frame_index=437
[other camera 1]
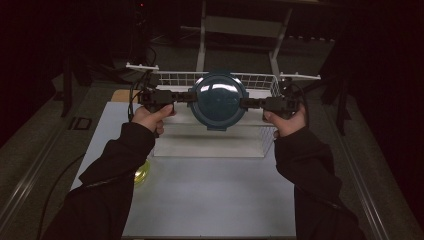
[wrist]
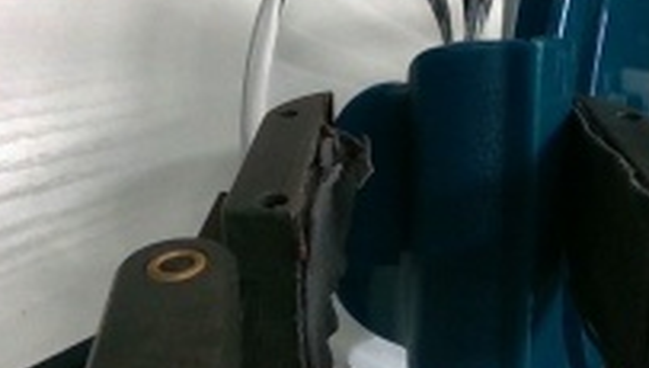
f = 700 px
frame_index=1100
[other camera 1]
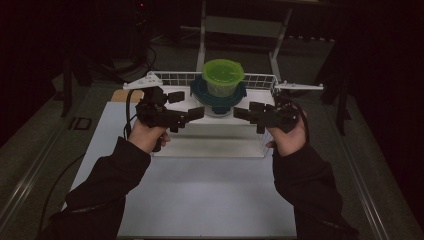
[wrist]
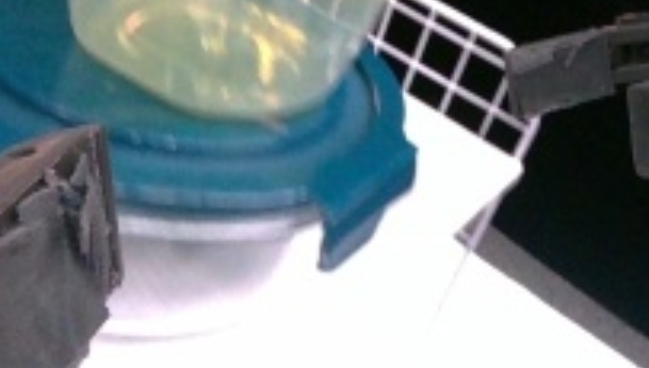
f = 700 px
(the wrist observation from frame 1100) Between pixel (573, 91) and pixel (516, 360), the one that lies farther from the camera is pixel (516, 360).
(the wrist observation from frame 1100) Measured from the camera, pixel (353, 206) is 7.1 inches away.
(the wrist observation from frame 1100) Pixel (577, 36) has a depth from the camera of 9.6 inches.
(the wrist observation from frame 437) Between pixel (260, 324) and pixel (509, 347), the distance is 1.6 inches.
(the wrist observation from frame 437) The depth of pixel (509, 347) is 3.9 inches.
